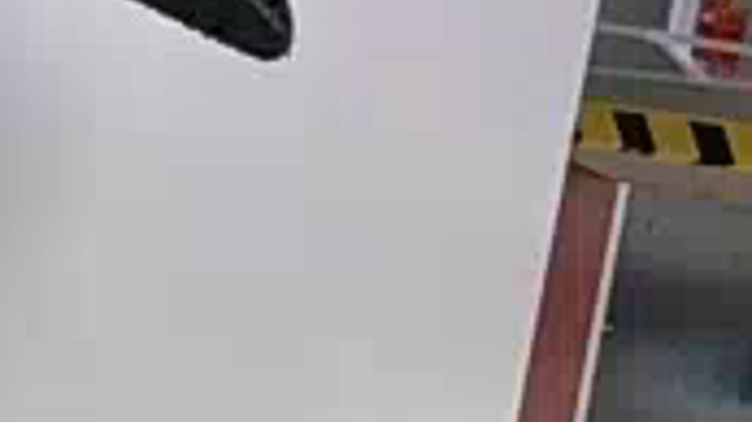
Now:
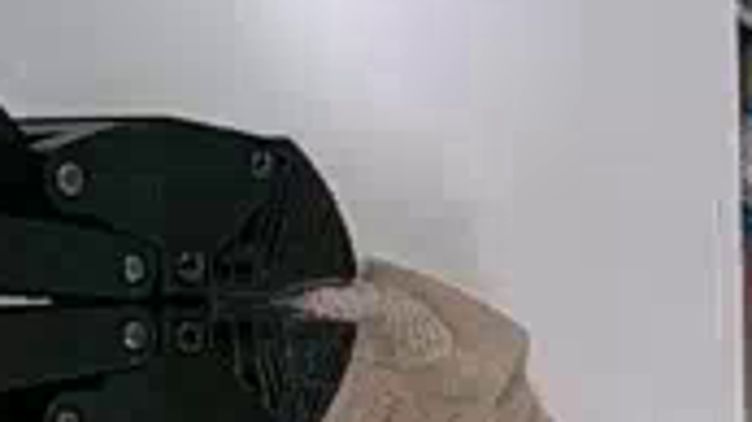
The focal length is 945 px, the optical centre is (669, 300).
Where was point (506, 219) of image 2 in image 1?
[374, 352]
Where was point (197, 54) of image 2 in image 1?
[202, 241]
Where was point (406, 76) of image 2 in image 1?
[332, 245]
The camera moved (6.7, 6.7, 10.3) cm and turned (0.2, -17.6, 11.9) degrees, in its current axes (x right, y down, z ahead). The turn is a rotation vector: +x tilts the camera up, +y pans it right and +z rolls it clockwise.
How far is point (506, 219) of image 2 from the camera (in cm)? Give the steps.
Match in image 1: (374, 352)
Lens distortion: small
Without the rotation = (374, 352) rotated by (-0.2, 17.6, -11.9) degrees = (688, 381)
Parallax in x = 688 - 506 = 182 px
Pixels from centre = 688 - 669 = 19 px
Depth = (focal length · move right - pixels from centre · move ahead) / parallax = (945 · 6.7 - 19 · 10.3) / 182 = (6331.5 - 195.7) / 182 = 6135.8 / 182 = 33.7 cm
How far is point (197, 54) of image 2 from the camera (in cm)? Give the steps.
Match in image 1: (202, 241)
Lens distortion: small
Without the rotation = (202, 241) rotated by (-0.2, 17.6, -11.9) degrees = (521, 310)
Parallax in x = 521 - 197 = 324 px
Pixels from centre = 521 - 669 = -148 px
Depth = (focal length · move right - pixels from centre · move ahead) / parallax = (945 · 6.7 - (-148) · 10.3) / 324 = (6331.5 - (-1524.4)) / 324 = 7855.9 / 324 = 24.2 cm
